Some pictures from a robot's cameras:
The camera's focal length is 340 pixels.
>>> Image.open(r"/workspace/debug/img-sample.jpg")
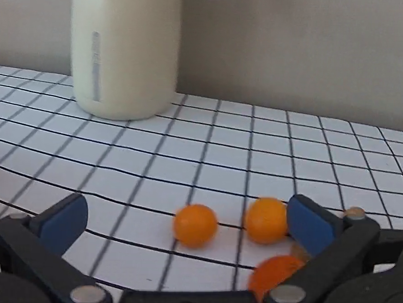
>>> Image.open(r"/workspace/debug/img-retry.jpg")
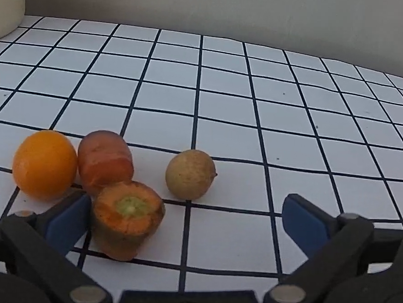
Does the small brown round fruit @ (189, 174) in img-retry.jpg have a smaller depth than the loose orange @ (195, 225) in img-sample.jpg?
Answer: Yes
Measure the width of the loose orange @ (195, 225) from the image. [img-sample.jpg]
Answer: 3.2 cm
